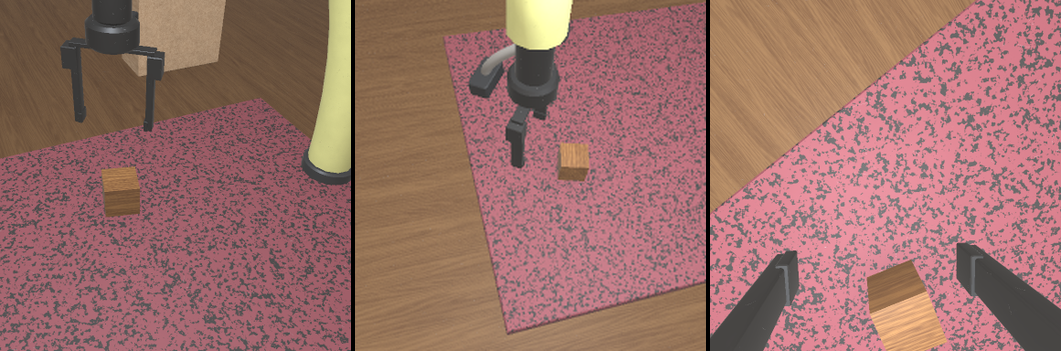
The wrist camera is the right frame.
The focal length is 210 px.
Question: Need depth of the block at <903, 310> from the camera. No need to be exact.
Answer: 7 in

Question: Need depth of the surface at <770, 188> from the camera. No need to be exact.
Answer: 8 in

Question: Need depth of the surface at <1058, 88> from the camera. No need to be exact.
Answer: 9 in

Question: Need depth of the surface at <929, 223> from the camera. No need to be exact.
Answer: 9 in

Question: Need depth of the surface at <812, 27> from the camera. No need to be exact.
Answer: 31 in

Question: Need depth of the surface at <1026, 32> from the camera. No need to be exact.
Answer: 8 in

